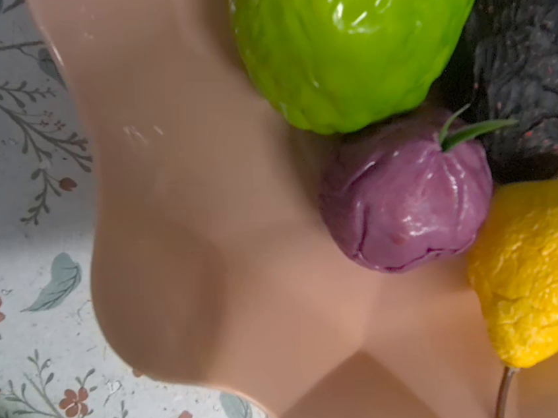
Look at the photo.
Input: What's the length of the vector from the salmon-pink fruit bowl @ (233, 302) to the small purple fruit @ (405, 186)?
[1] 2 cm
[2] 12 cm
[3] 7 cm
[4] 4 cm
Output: 3
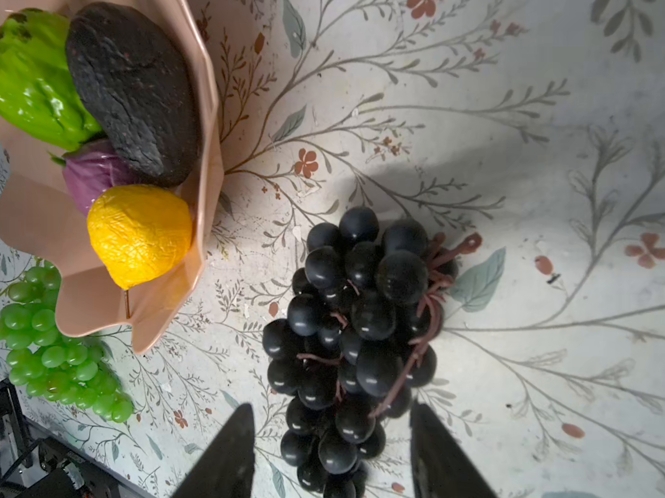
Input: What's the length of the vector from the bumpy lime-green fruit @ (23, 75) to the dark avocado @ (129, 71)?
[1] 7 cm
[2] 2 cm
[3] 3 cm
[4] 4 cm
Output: 1
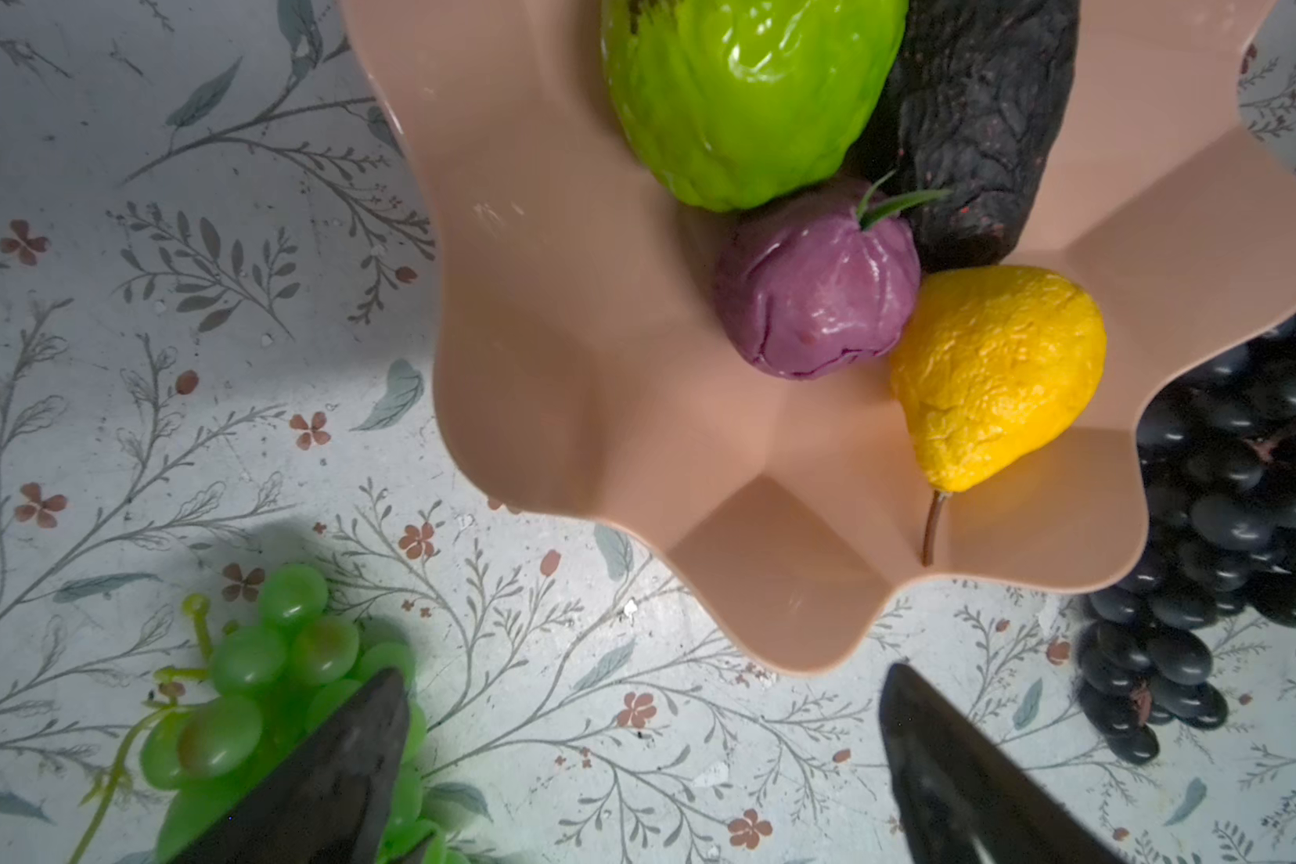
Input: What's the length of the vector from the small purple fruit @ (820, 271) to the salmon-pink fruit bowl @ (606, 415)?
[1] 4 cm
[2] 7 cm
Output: 2
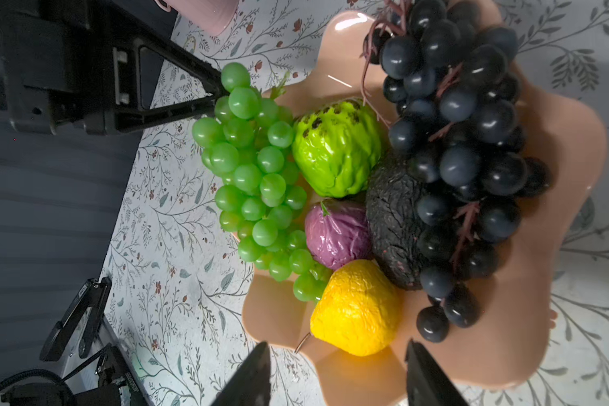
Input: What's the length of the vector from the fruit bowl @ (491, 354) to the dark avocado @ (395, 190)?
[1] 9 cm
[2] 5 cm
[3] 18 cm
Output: 1
